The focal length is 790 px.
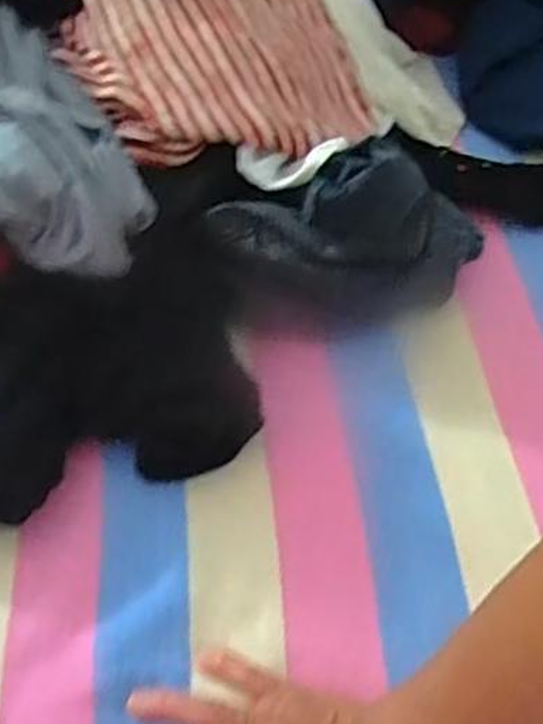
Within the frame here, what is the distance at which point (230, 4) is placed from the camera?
22.58 inches

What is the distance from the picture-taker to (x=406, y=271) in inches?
22.29

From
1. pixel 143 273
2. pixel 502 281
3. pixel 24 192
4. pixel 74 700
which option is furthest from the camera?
pixel 502 281

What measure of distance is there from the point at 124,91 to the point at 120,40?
42 millimetres

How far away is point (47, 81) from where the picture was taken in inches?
22.70

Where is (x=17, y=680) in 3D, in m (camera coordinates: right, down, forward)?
(-0.143, 0.180, 0.435)

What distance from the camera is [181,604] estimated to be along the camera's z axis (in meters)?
0.466

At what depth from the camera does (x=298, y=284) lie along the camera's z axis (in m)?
0.545

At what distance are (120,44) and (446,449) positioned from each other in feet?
1.214

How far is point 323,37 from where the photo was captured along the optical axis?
1.955 ft

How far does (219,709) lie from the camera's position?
1.403 feet

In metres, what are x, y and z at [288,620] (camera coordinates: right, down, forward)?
(0.010, 0.153, 0.469)

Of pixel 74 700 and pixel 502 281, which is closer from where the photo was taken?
pixel 74 700

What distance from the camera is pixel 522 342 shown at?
1.960 ft

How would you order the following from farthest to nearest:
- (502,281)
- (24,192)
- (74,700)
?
1. (502,281)
2. (24,192)
3. (74,700)

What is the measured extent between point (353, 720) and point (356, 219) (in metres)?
0.296

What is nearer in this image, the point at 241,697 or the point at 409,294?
the point at 241,697

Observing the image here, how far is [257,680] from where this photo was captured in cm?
43.8

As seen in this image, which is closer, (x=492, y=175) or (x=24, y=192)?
(x=24, y=192)

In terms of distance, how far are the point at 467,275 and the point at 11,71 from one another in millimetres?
374

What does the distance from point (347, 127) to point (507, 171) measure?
0.183 metres

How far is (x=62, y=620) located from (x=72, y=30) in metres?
0.436

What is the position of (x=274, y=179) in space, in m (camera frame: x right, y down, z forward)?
(0.002, -0.124, 0.546)
